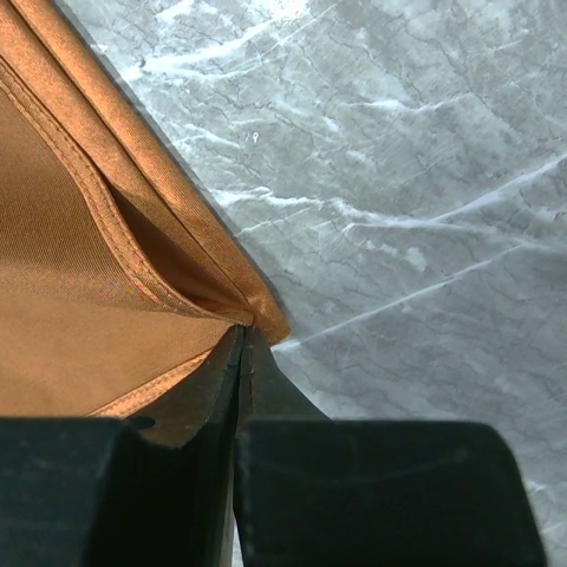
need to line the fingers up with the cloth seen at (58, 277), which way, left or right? left
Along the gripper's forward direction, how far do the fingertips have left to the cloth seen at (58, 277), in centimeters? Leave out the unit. 3.0
